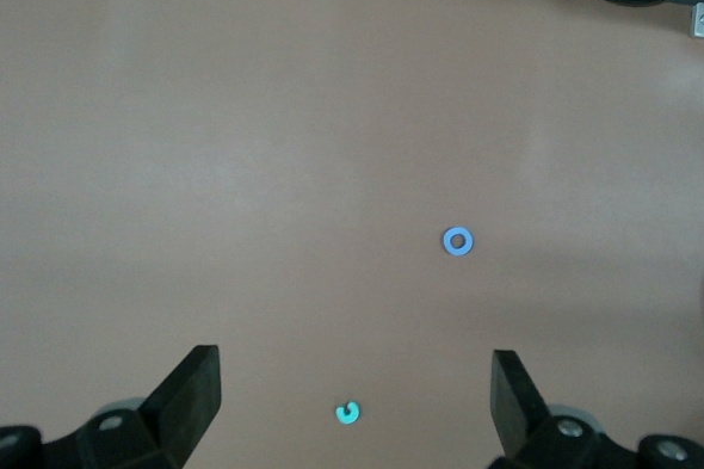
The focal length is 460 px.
Up-down offset from the TCP line to the teal letter seen at <347, 412>, per the wrist camera (inches)? Use signs: + is down.
8.6

What forward distance along the gripper's axis separates the fingertips from the teal letter seen at <347, 412> (inches)?
13.9

Exercise: find the lateral displacement from the fingertips to the teal letter seen at <347, 412>. I need it in inches. Positive means right.
-1.3

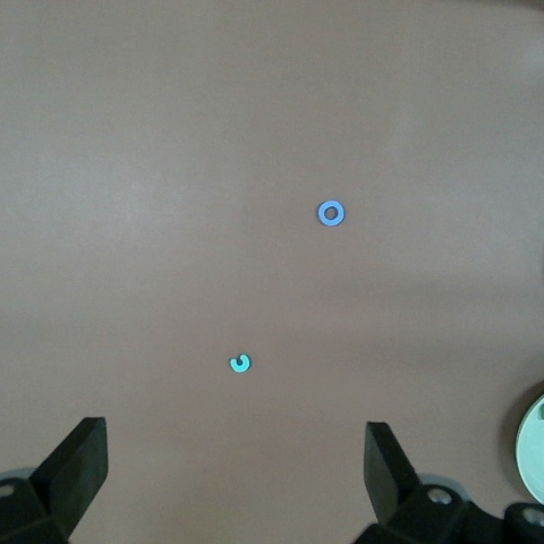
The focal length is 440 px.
What forward distance along the gripper's axis separates the fingertips from the small teal c-shaped letter seen at <240, 363> (inches)?
16.9

